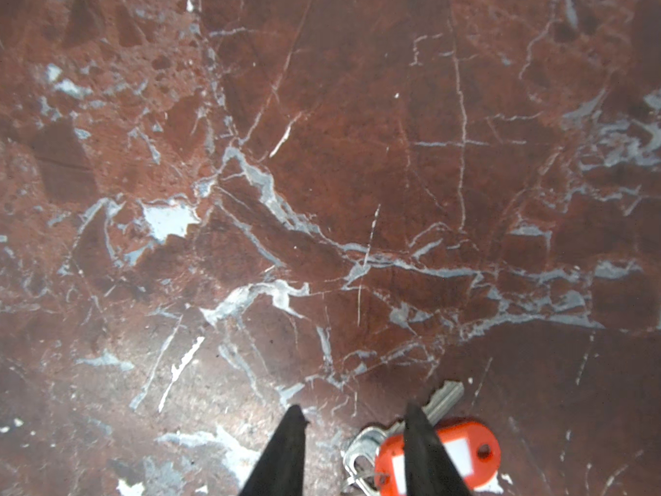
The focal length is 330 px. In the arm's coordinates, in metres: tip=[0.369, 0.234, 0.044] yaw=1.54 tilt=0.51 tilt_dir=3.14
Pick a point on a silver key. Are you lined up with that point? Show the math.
Silver key: pixel (446, 396)
Where the gripper would land: (347, 374)
Gap right in the picture: about 0.039 m
Gap up in the picture: about -0.008 m
Picture right, in the arm's axes = (cos(yaw), sin(yaw)) = (cos(1.54), sin(1.54)) = (0.031, 1.000)
Picture up, in the arm's axes = (-sin(yaw), cos(yaw)) = (-1.000, 0.031)
Move = gap right * picture right + gap up * picture up = 0.039 * (0.031, 1.000) + (-0.008) * (-1.000, 0.031) = (0.009, 0.039) m
Target = tip + move = (0.369, 0.234) + (0.009, 0.039) = (0.378, 0.273) m
Length of the move = sqrt(0.009^2 + 0.039^2) = 0.040 m
Lined up (within 0.02 m)? 0.040 >= 0.02, so no
